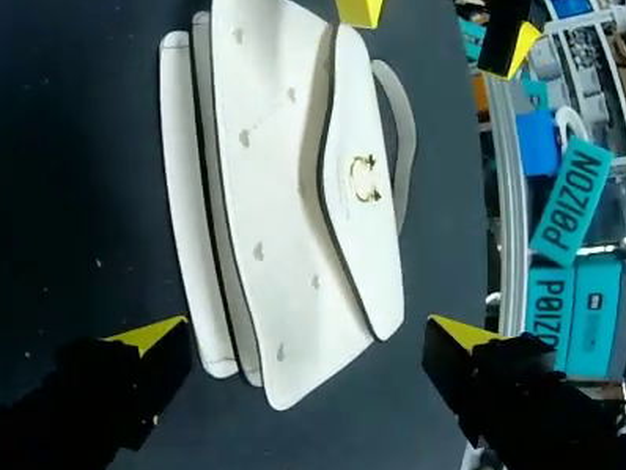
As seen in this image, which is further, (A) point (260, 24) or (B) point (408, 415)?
(B) point (408, 415)

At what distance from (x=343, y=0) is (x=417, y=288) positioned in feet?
0.954

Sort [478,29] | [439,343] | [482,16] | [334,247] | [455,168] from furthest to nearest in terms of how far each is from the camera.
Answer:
[482,16] → [478,29] → [455,168] → [334,247] → [439,343]

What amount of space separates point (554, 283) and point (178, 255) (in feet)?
3.288

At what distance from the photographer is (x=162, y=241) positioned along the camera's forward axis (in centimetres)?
15.9

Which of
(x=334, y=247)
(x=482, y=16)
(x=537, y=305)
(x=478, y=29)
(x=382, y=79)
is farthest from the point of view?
(x=482, y=16)

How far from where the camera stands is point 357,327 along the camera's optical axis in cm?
18.4

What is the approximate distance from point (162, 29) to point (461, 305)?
451 millimetres

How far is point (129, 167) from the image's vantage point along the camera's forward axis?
5.74 inches

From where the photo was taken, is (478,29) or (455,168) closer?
(455,168)

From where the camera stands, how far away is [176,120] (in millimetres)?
159

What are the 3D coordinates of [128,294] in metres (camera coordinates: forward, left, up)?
(0.146, 0.091, -0.032)

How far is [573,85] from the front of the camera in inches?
69.72

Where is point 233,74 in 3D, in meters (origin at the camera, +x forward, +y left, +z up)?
(0.123, 0.033, 0.066)

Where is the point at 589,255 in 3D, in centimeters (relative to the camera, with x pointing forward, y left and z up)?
(73.3, -81.4, -8.9)

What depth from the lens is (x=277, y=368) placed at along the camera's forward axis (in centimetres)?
14.0

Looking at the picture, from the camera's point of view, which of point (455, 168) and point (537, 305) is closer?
point (455, 168)

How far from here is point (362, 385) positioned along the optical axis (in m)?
0.270

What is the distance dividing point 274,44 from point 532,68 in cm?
282.9

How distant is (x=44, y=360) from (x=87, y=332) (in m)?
0.029

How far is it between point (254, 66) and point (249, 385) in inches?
7.14

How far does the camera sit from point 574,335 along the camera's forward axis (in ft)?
2.393

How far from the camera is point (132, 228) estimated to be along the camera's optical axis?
14.8 centimetres
